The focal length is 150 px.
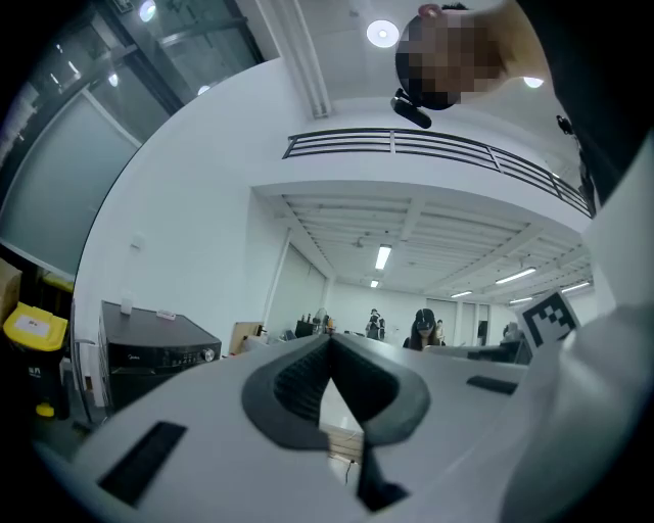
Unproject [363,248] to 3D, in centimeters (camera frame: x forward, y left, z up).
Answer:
(331.8, -77.1, 25.2)

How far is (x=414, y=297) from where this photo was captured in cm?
586.5

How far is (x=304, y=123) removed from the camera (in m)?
2.381

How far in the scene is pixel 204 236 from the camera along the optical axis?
1.212 metres

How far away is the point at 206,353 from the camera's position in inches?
22.22

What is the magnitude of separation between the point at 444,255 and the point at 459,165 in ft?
6.784

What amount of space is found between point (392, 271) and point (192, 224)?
173.64 inches

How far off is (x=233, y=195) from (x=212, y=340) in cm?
143.0

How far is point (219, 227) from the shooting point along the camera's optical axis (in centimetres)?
135.0

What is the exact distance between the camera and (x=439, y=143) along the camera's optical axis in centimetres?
141.4

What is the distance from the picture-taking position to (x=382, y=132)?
66.59 inches

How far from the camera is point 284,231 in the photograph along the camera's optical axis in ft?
8.401

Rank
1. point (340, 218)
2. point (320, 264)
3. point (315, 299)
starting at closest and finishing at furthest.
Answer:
point (340, 218), point (320, 264), point (315, 299)

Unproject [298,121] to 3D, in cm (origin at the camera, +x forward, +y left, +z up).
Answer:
(222.0, 52.6, 253.1)

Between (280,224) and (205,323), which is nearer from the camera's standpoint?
(205,323)

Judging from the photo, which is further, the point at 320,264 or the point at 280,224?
the point at 320,264

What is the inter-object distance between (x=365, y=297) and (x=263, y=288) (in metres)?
4.794
